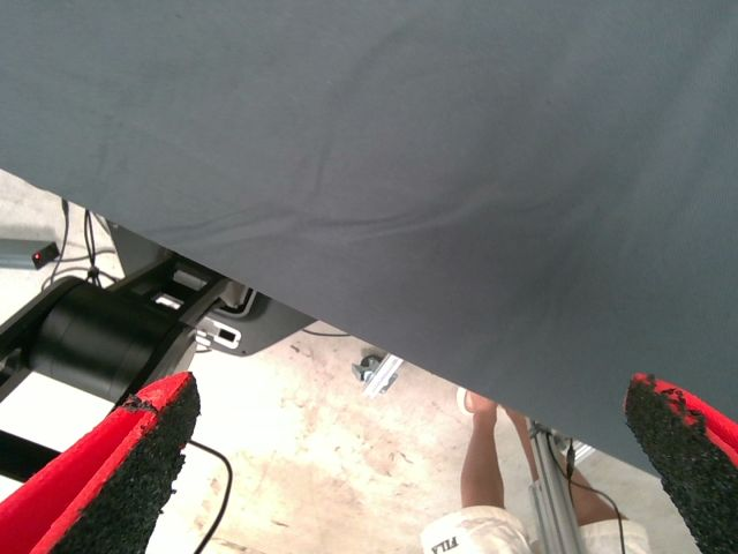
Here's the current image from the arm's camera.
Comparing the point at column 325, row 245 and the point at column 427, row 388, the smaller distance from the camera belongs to the point at column 325, row 245.
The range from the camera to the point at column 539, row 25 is 20.4 cm.
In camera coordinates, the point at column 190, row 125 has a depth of 23.7 cm.
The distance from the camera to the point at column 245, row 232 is 26.1 cm.
